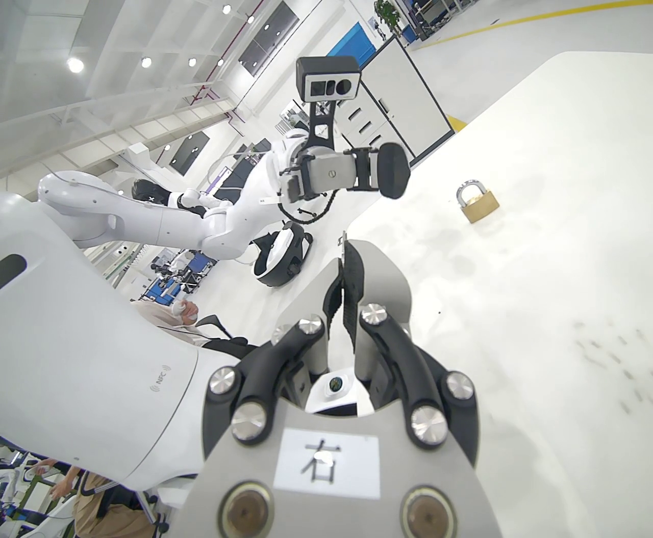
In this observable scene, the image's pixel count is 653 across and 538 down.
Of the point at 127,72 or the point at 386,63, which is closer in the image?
the point at 386,63

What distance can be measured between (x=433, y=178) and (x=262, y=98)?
6904 mm

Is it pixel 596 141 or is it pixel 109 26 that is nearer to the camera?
pixel 596 141

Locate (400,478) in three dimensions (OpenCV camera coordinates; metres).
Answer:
(0.013, 0.045, 0.047)

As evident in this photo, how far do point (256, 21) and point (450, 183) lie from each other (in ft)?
24.176

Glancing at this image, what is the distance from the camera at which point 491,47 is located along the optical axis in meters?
2.817

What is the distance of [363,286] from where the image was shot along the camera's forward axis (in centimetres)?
10.1

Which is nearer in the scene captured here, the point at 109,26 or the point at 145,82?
the point at 109,26

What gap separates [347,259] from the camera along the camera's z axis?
11.9 centimetres

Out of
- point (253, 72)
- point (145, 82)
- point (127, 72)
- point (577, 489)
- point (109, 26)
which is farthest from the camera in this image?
point (253, 72)

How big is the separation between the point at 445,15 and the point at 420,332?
7.126m

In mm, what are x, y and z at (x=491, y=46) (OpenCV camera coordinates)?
(1915, -2603, 2830)

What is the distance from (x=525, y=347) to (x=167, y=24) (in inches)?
231.51

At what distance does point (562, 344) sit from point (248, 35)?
7692 millimetres

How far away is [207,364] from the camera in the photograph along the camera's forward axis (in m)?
0.396

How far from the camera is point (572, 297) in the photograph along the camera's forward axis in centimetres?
21.6

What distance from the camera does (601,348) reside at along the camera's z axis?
0.180m

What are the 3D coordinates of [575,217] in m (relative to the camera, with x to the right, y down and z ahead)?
(0.260, -0.043, 0.255)

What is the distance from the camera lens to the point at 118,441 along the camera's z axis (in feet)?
0.919

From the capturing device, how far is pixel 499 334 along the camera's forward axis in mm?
246

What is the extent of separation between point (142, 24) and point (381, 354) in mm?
5425

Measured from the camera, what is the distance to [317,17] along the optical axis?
17.012ft

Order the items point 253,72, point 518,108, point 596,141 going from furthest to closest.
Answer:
point 253,72 → point 518,108 → point 596,141
